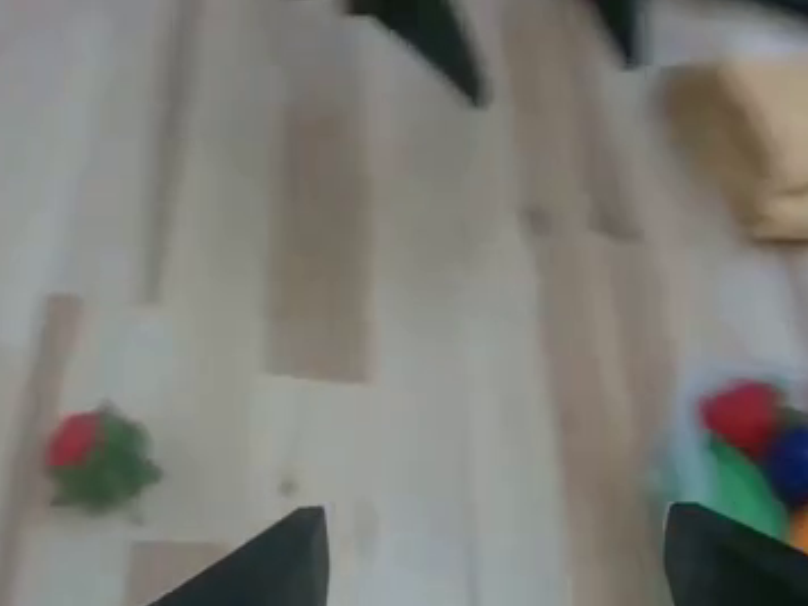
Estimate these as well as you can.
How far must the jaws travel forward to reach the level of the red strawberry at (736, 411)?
Approximately 20.2 centimetres.

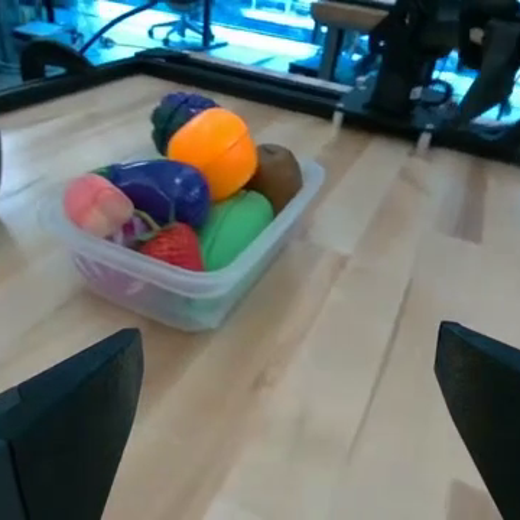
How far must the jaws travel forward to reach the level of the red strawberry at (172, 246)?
Approximately 12.2 centimetres.

